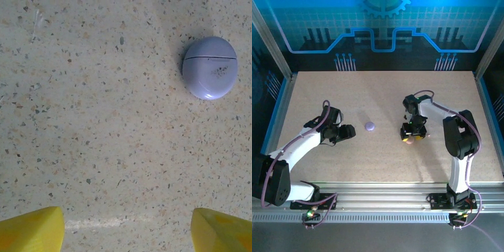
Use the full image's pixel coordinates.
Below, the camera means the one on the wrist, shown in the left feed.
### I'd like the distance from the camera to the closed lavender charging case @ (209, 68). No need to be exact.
17 cm

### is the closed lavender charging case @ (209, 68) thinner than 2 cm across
no

